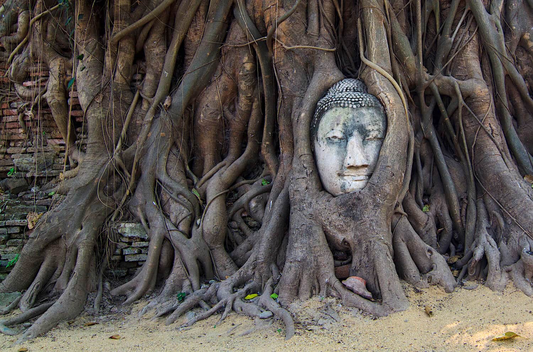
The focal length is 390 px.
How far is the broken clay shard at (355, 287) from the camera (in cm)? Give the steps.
Edges: (342, 280), (372, 299)
True span ~ 25.2 cm
Span in the image = sqrt((372 - 342)**2 + (299 - 280)**2) = 36 px
Distance = focal length * true span / span in the image = 390 * 25.2 / 36 = 273.0 cm
